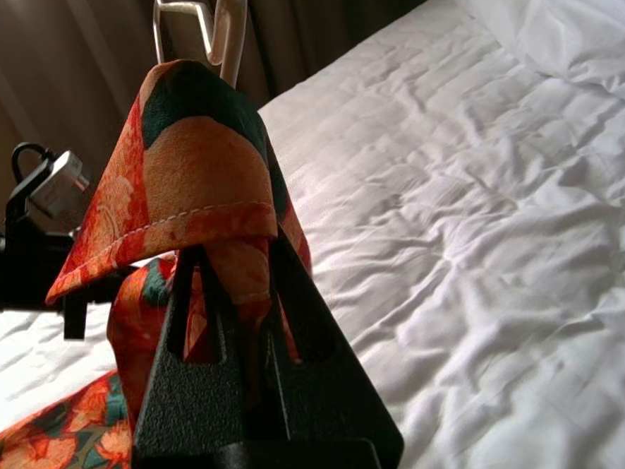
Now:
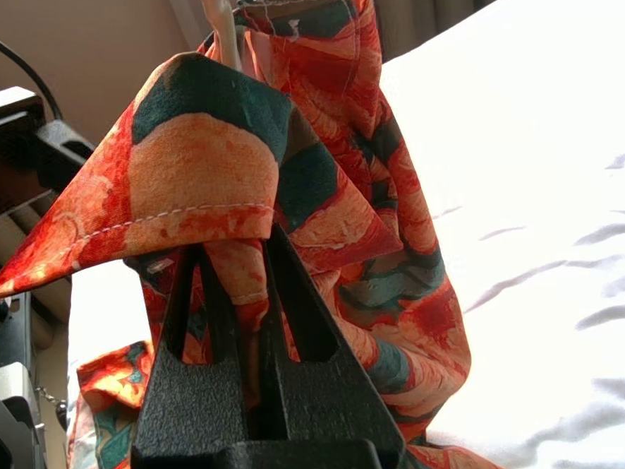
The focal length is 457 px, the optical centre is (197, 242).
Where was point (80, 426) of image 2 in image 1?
out of view
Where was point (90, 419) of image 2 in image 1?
out of view
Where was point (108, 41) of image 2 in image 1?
out of view
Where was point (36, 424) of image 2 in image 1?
out of view
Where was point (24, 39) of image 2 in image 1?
out of view
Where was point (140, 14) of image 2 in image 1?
out of view
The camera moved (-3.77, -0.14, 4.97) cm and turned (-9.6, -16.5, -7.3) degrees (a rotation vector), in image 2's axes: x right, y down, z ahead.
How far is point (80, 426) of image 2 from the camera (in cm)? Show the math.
In image 1: out of view, so can't triangulate
Estimated depth ≈ 54.4 cm
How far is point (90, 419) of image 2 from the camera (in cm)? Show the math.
In image 1: out of view, so can't triangulate
Estimated depth ≈ 53.9 cm
